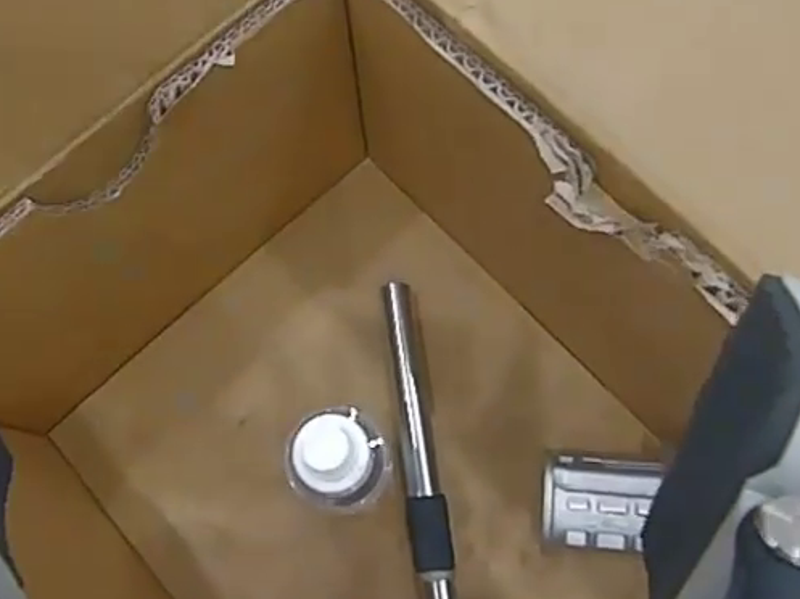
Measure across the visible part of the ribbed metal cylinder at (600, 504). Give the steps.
Actual size ≈ 3.6 cm
Opposite edges: (596, 550), (605, 458)
Size in pixels = √((605 − 596)² + (550 − 458)²) = 92 px
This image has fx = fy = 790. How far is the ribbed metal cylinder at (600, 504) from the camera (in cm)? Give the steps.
Distance from the camera = focal length × actual size / size in pixels = 790 × 3.6 / 92 = 30.9 cm
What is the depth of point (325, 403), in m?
0.380
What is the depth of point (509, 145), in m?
0.274
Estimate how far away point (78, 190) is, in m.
0.291
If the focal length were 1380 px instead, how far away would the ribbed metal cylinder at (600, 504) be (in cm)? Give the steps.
Distance from the camera = focal length × actual size / size in pixels = 1380 × 3.6 / 92 = 54.0 cm
